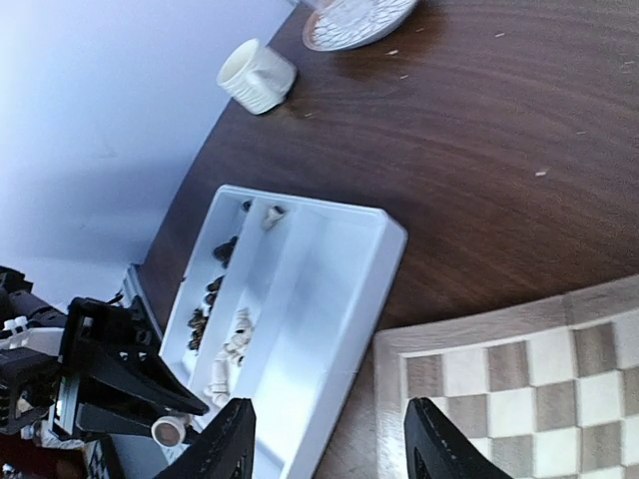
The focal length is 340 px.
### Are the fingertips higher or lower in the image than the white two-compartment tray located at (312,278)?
In the image, the fingertips appear lower than the white two-compartment tray located at (312,278).

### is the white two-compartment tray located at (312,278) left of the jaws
Yes.

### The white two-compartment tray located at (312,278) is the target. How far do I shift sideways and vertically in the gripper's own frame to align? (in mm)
In the gripper's own frame, pointing the fingers straight at the white two-compartment tray located at (312,278) calls for a shift of 15 mm left and 86 mm down.

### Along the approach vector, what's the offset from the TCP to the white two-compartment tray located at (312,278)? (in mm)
The white two-compartment tray located at (312,278) is 228 mm ahead.

